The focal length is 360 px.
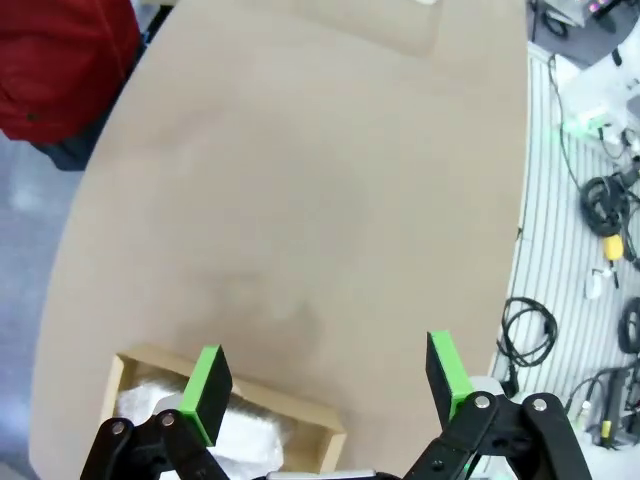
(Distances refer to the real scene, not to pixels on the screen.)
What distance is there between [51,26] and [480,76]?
25.37 inches

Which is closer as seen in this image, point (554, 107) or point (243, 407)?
point (243, 407)

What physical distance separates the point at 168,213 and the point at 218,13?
31.7 centimetres

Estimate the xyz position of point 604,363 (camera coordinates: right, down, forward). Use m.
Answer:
(0.659, 0.277, 0.639)

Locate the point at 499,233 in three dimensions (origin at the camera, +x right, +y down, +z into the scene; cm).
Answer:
(25.0, -1.7, 47.7)

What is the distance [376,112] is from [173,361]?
0.402 metres

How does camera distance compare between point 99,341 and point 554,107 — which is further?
point 554,107

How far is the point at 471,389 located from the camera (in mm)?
98

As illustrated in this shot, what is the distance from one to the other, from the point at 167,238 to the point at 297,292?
0.170m

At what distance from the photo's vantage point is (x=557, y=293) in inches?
25.03

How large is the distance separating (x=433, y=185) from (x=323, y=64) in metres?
0.228

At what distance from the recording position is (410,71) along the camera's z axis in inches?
19.24

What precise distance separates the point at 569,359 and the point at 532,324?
14.7 cm

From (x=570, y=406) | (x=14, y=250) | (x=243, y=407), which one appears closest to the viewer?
(x=243, y=407)

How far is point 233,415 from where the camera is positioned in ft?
1.070

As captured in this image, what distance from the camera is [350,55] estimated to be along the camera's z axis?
477 millimetres

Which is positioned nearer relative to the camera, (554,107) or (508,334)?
(508,334)

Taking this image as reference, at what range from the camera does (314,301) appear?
0.427 metres

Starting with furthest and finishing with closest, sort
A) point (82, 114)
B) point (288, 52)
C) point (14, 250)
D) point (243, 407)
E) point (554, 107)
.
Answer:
1. point (14, 250)
2. point (554, 107)
3. point (82, 114)
4. point (288, 52)
5. point (243, 407)

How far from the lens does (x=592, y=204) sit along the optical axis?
0.656 meters

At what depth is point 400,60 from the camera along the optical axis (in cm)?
48.9

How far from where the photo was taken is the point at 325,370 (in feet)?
1.373

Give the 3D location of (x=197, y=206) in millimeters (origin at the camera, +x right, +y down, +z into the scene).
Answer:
(-153, -47, 420)
